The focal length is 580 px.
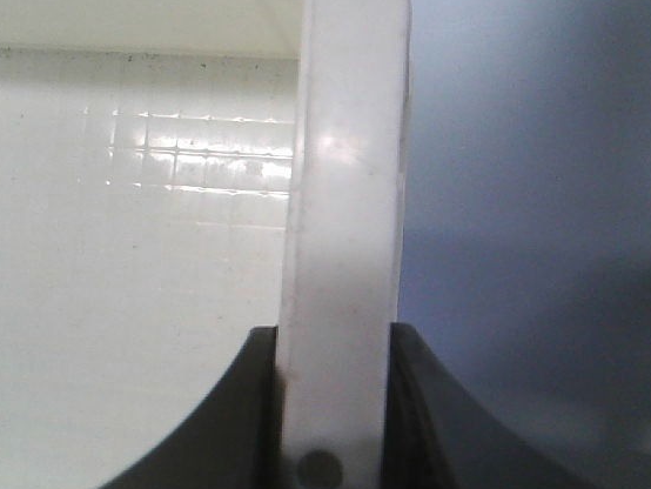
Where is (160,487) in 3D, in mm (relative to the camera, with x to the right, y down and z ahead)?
(-18, 27, 67)

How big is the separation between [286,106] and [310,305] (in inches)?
16.65

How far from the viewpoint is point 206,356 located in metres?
0.450

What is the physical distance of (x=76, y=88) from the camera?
0.544 meters

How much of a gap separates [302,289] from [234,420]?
0.069 feet

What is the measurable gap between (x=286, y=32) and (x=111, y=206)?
0.874ft

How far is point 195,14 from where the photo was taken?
0.277m

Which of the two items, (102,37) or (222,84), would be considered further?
(222,84)

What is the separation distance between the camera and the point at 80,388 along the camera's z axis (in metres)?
0.491

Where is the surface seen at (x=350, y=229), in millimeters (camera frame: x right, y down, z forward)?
(4, -2, 91)

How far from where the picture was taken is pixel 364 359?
9.0 cm

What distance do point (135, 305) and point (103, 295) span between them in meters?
0.032

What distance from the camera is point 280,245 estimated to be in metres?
0.508

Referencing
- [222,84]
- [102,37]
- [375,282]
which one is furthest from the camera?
[222,84]

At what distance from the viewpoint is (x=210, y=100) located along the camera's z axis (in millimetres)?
503

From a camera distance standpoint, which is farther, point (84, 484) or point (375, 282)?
point (84, 484)

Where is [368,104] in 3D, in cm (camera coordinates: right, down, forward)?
(0.7, -2.3, 9.3)

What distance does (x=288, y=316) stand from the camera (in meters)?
0.090

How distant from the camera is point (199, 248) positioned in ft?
1.567

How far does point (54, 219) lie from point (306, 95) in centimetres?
49.0

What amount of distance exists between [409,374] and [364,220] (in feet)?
0.086

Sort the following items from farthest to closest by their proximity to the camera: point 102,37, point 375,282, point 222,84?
point 222,84, point 102,37, point 375,282

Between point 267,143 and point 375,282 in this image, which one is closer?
point 375,282
